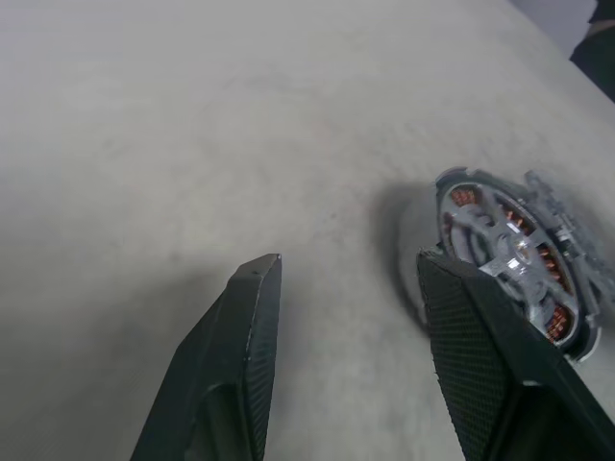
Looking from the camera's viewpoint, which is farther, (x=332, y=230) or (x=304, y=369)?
(x=332, y=230)

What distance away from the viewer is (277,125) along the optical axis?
18.0 cm

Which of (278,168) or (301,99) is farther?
(301,99)

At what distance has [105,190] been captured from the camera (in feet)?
0.408

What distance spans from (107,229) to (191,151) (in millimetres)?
48

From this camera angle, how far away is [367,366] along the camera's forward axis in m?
0.130

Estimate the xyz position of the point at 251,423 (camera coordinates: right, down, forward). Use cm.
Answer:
(-1.0, 3.3, 6.4)

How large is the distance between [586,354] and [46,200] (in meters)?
0.218

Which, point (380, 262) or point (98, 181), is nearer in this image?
point (98, 181)

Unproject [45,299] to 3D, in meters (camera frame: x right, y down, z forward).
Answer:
(-0.070, 0.018, 0.100)

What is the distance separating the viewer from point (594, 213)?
0.965 ft

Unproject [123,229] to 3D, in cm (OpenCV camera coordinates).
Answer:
(-5.9, -0.1, 11.9)

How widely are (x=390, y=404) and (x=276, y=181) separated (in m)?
0.096

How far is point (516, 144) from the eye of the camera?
0.988 feet

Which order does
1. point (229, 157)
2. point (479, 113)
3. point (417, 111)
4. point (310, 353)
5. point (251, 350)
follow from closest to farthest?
point (251, 350) < point (310, 353) < point (229, 157) < point (417, 111) < point (479, 113)

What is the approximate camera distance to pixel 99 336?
0.099 m

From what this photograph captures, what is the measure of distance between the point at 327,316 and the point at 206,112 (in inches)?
3.97

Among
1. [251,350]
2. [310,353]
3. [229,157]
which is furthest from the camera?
[229,157]

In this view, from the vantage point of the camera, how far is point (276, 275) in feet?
0.354

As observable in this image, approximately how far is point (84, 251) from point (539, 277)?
0.606 feet

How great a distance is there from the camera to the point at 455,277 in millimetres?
79

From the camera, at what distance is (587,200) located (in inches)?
11.91

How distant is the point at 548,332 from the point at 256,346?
0.538 feet
